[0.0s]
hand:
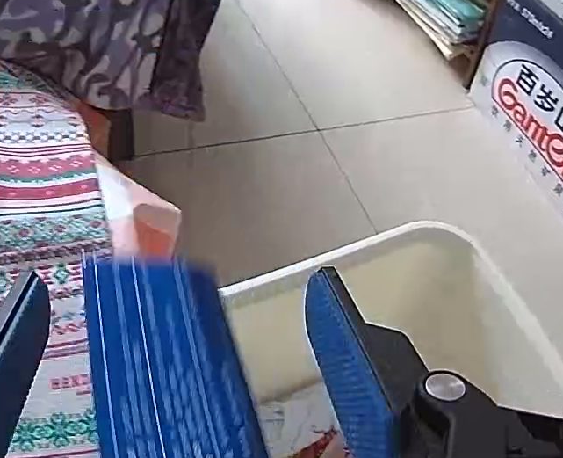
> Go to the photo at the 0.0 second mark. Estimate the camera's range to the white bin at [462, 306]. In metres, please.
Roughly 0.366 m.
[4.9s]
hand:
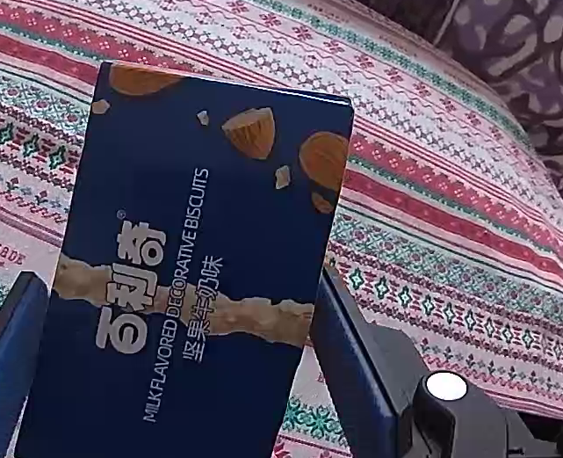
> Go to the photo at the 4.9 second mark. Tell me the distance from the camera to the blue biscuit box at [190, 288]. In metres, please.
Roughly 0.105 m.
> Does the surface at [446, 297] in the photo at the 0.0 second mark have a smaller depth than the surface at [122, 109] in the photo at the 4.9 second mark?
Nope.
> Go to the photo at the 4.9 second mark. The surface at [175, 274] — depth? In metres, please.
Roughly 0.105 m.
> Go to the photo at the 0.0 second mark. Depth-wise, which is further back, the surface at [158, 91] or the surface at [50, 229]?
The surface at [158, 91].
